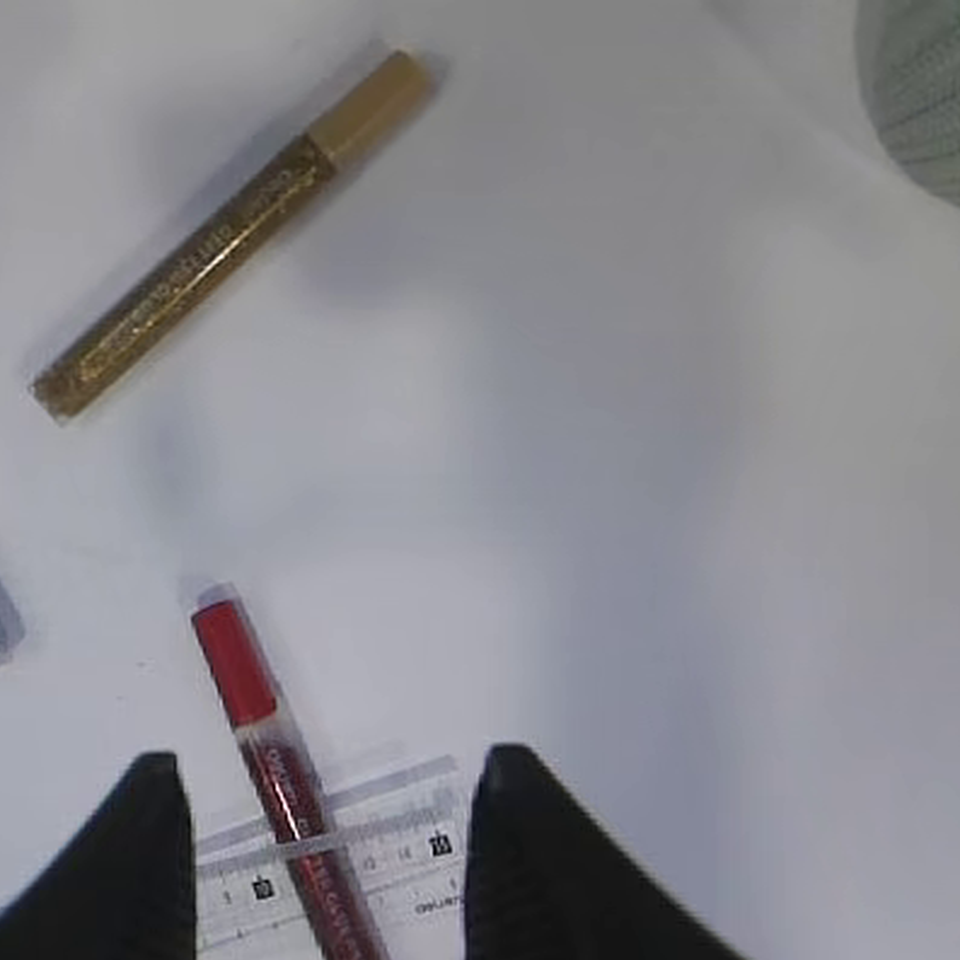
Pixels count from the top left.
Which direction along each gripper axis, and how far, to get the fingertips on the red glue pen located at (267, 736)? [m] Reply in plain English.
The TCP reaches the red glue pen located at (267, 736) after a tool-frame translation of 0.012 m left, 0.109 m down and 0.170 m forward.
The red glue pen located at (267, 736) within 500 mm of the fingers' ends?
yes
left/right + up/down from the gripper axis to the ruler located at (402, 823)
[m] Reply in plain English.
To line the gripper up with the ruler located at (402, 823) in its own frame, it should move 0.024 m right and 0.127 m down.
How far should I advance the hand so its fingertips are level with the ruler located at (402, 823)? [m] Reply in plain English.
The forward distance from the fingertips along the gripper's pointing direction to the ruler located at (402, 823) is 0.156 m.
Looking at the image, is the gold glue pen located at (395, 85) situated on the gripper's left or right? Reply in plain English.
Aligning the TCP with the gold glue pen located at (395, 85) requires a shift to the right.
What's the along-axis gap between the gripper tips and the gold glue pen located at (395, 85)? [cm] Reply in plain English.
Looking down the gripper's axis, the fingertips are behind the gold glue pen located at (395, 85) by 22.3 cm.
